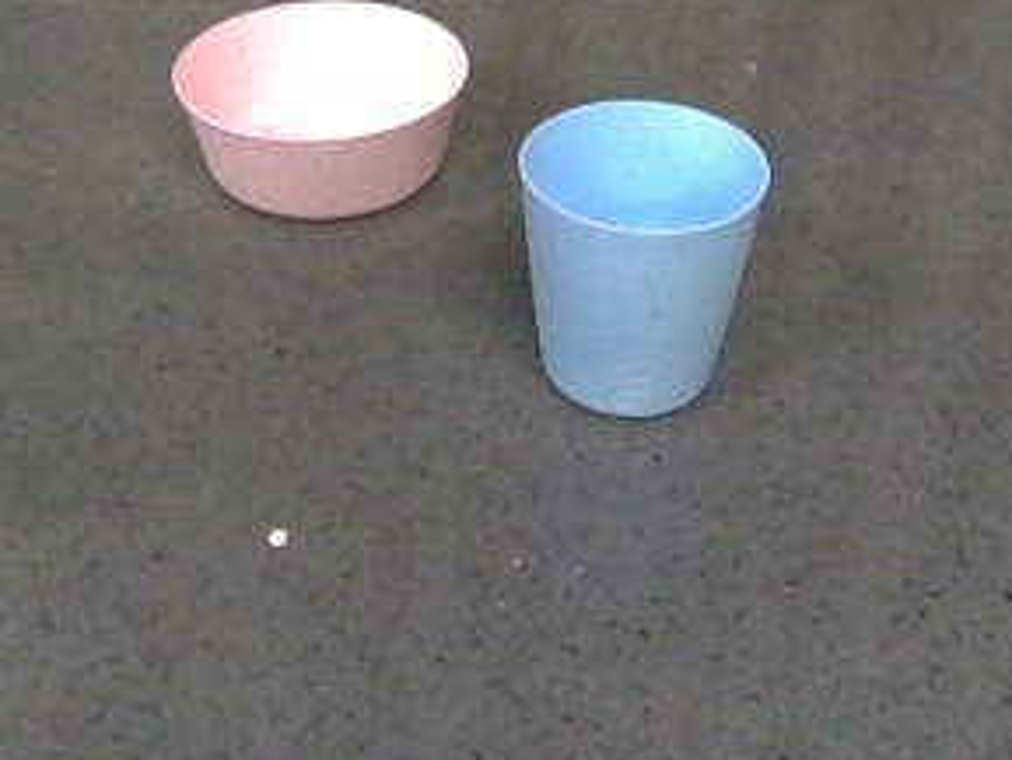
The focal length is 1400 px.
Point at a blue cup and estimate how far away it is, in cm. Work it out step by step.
Pixel: (642, 194)
Edge pixels: (644, 103), (644, 415)
Size in pixels = 415 - 103 = 312 px
True size ≈ 10.5 cm
Distance from the camera = focal length × true size / size in pixels = 1400 × 10.5 / 312 = 47.1 cm
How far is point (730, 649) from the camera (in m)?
0.38
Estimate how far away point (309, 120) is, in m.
0.63
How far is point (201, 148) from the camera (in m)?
0.61
